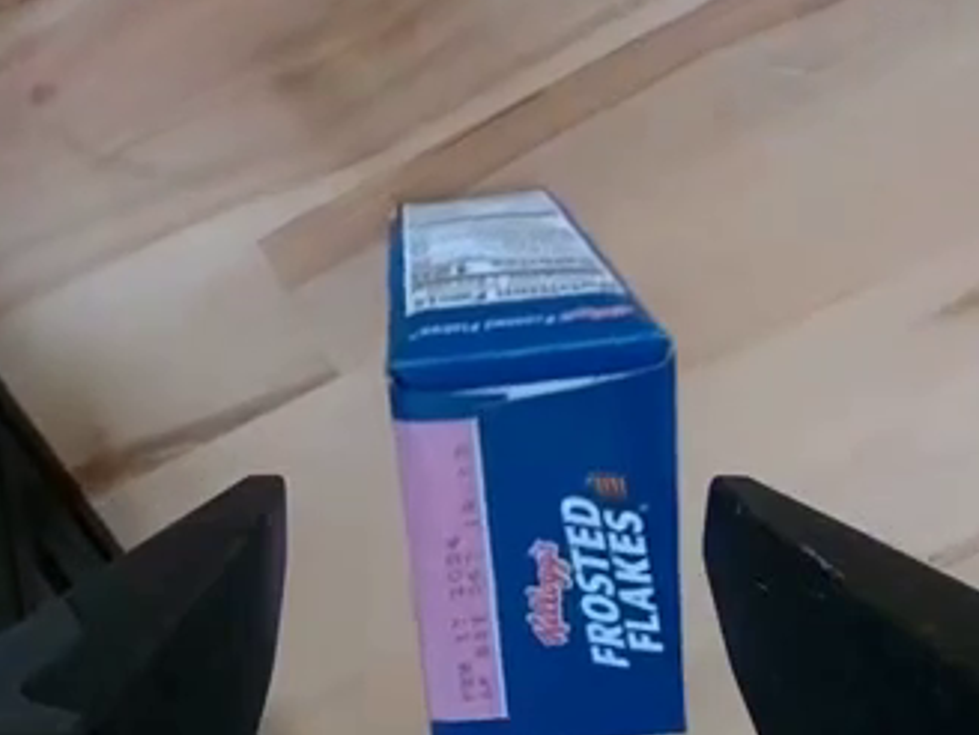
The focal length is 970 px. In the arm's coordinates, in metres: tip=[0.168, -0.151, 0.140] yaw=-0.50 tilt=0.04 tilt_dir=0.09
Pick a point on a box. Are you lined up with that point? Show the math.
Box: pixel (529, 351)
Going straight down, the gripper lands at: (484, 412)
Error right in the image ~ 0.007 m
Error up in the image ~ 0.008 m
Image right, in the arm's axes = (cos(yaw), sin(yaw)) = (cos(-0.50), sin(-0.50)) = (0.878, -0.479)
Image up, in the arm's axes = (-sin(yaw), cos(yaw)) = (0.479, 0.878)
Move = error right * image right + error up * image up = 0.007 * (0.878, -0.479) + 0.008 * (0.479, 0.878) = (0.010, 0.004) m
New position = tip + move = (0.168, -0.151) + (0.010, 0.004) = (0.178, -0.147) m
Distance to move = sqrt(0.010**2 + 0.004**2) = 0.011 m
Lined up (within 0.02 m)? 0.011 < 0.02, so yes
